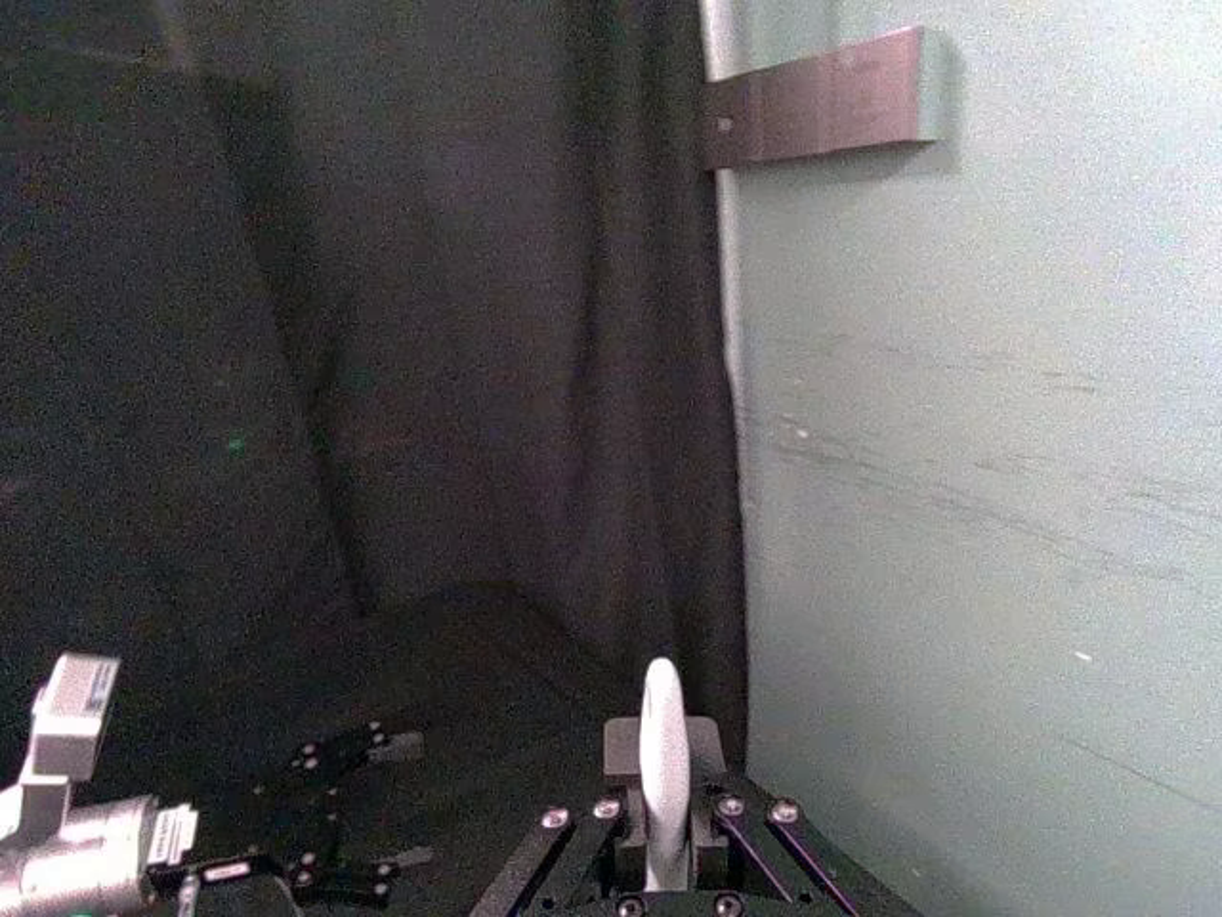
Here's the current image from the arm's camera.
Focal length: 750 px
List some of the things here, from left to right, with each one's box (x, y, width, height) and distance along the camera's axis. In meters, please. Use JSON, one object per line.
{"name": "black curtain", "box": [2, 0, 745, 757], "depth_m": 0.817}
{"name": "brown metal bracket", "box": [703, 27, 240, 143], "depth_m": 0.630}

